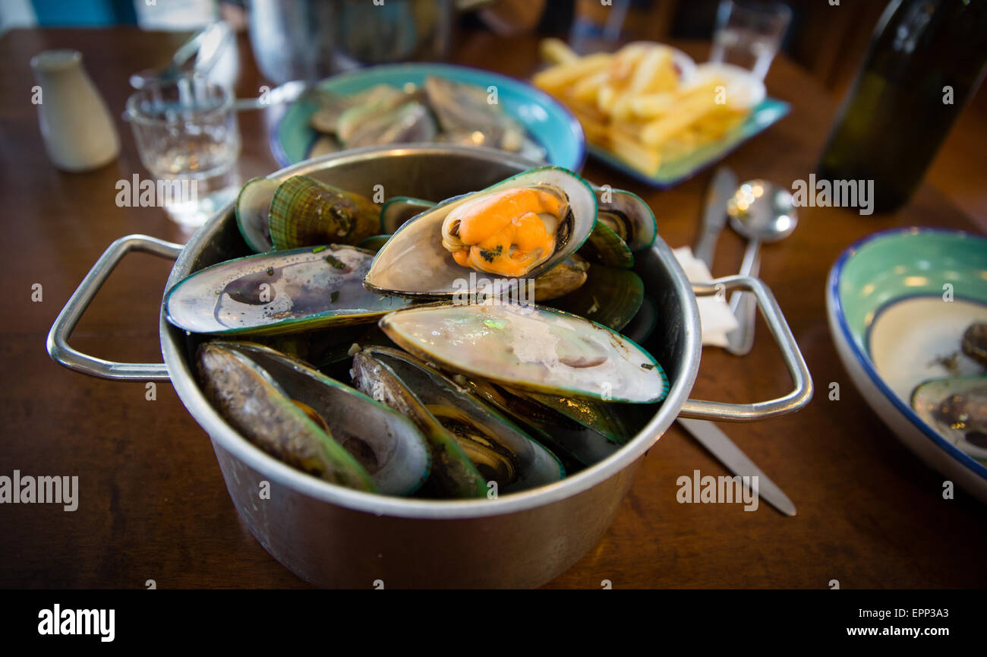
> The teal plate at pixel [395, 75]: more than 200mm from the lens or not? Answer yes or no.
Yes
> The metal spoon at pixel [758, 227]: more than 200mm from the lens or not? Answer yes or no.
Yes
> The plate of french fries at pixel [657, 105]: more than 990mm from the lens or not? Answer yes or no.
No
